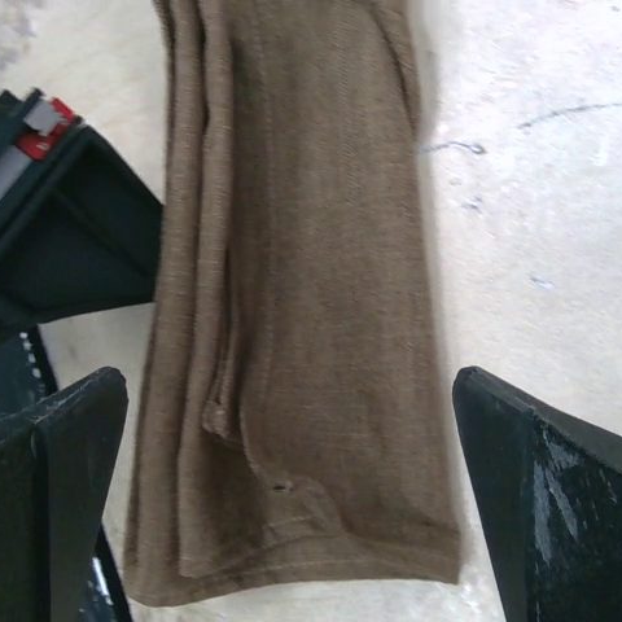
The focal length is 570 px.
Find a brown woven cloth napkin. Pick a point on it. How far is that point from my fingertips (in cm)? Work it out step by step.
Where the fingertips would meet: pixel (289, 378), depth ≈ 15.0 cm
Brown woven cloth napkin: pixel (290, 486), depth ≈ 22.1 cm
Forward = object depth − fingertip depth = 22.1 − 15.0 = 7.1 cm
Right of the fingertips ≈ 0.0 cm
Down from the fingertips ≈ 5.0 cm
Total distance = √(forward² + right² + down²) = √(7.1² + 0.0² + 5.0²) = 8.7 cm
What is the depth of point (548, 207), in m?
0.194
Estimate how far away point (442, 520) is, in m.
0.201
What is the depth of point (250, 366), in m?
0.226
